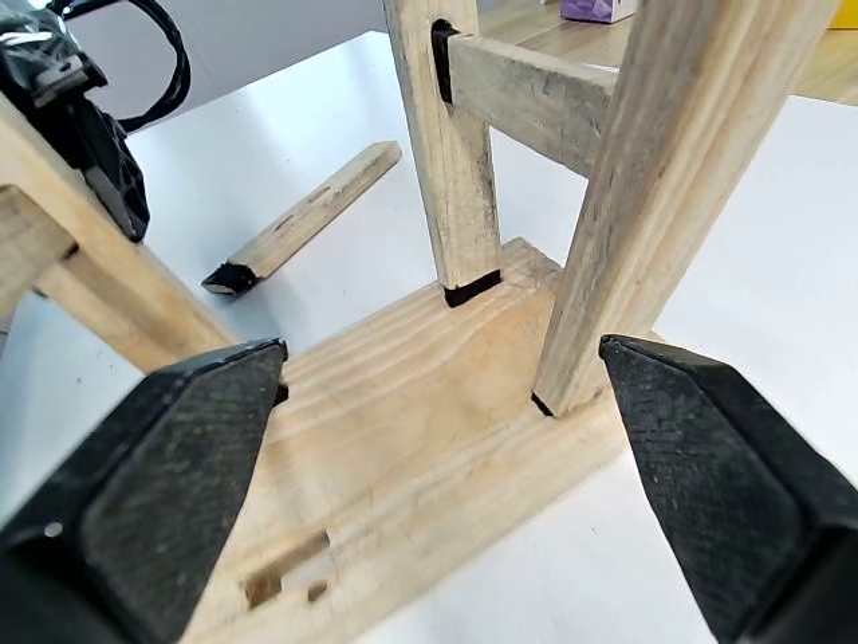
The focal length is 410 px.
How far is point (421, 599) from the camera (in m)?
0.166
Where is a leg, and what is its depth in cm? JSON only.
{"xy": [448, 140], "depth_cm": 19.6}
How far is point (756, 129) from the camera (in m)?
0.086
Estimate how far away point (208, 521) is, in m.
0.068
